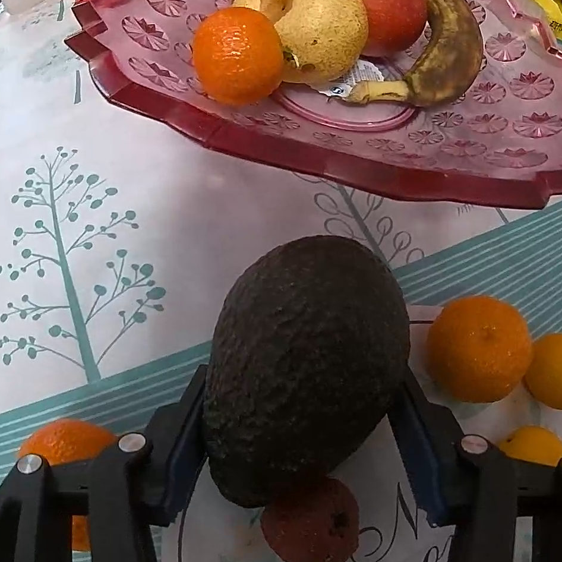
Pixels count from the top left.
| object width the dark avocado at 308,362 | 0.05 m |
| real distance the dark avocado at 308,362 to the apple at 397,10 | 0.19 m |
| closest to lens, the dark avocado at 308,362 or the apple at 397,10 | the dark avocado |
